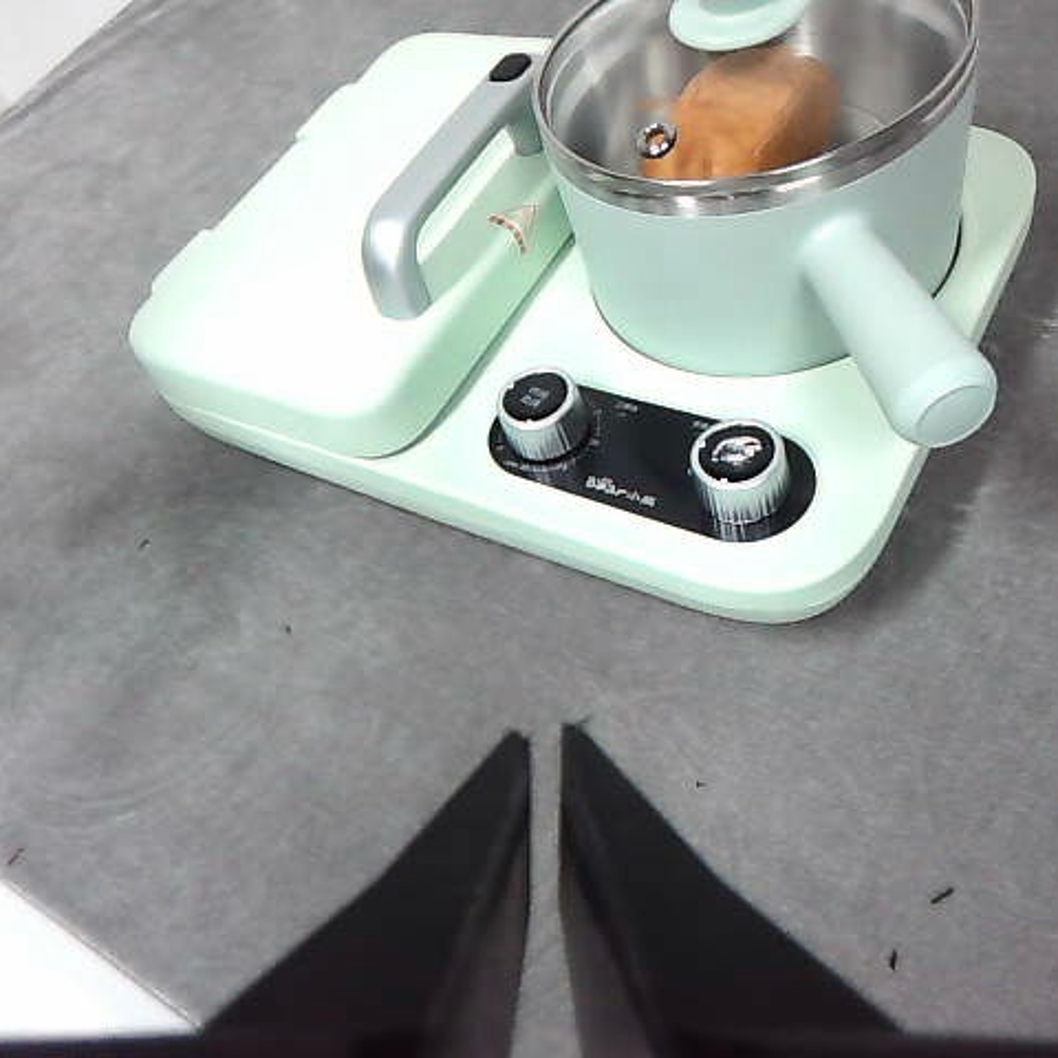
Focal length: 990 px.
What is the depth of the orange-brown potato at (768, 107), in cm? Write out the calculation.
Real size: about 6.0 cm
Edge pixels: (672, 124), (837, 96)
Size in the image = sqrt((837 - 672)^2 + (124 - 96)^2) = 167 px
Depth = focal length * real size / size in the image = 990 * 6.0 / 167 = 35.6 cm
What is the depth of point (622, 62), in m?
0.379
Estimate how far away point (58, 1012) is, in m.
0.373
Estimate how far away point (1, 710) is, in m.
0.465
